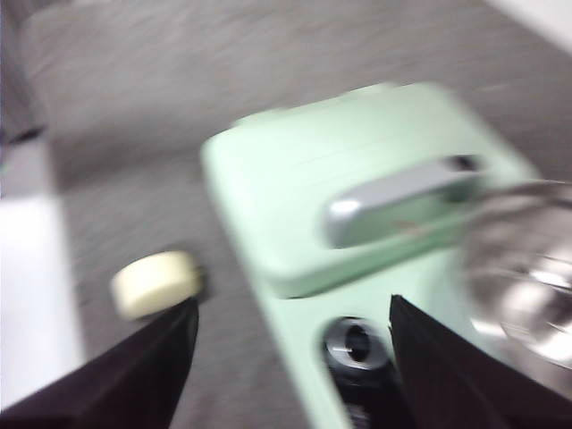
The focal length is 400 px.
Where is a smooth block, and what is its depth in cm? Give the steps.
Pixel: (159, 281)
Opposite edges: (113, 296), (195, 269)
Size in pixels = √((195 − 113)² + (296 − 269)²) = 86 px
True size ≈ 7.6 cm
Distance = focal length × true size / size in pixels = 400 × 7.6 / 86 = 35.3 cm
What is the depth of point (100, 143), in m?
0.465
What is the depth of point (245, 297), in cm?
36.0
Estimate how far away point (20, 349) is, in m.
0.327
